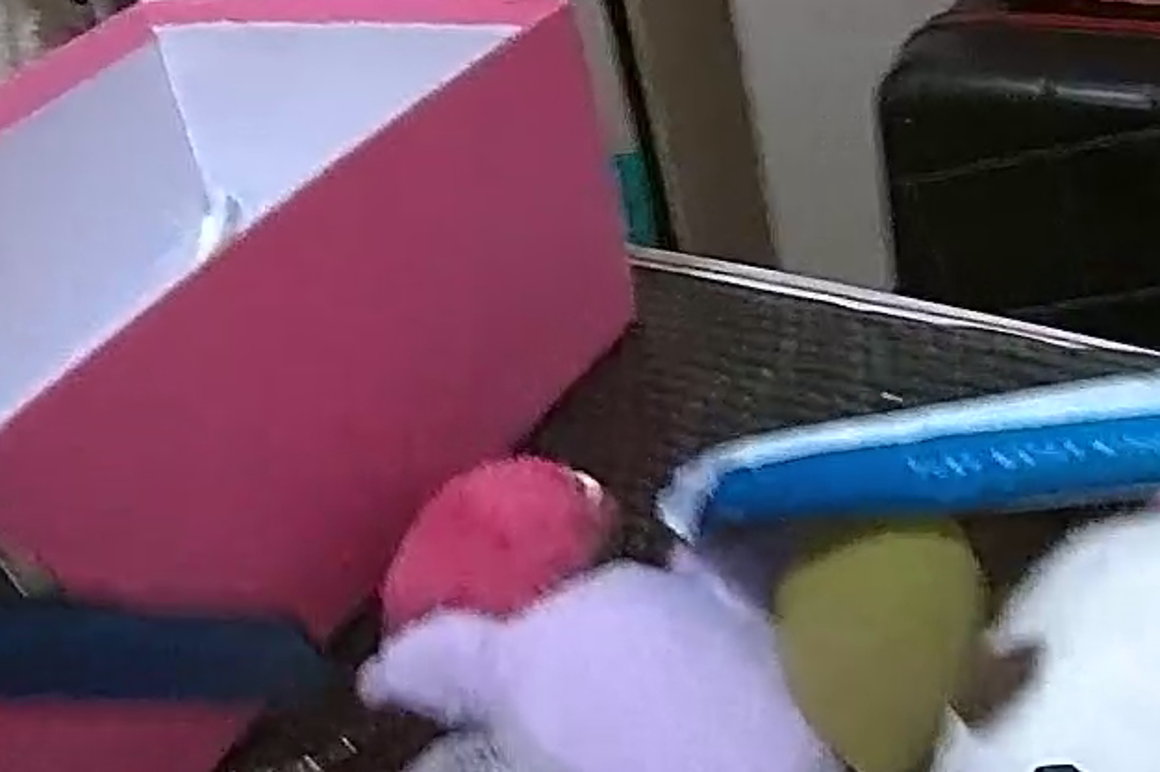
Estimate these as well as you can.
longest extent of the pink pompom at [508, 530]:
2.3 inches.
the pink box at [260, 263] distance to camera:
11.8 inches.
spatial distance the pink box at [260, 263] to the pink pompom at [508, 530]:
3.3 inches.
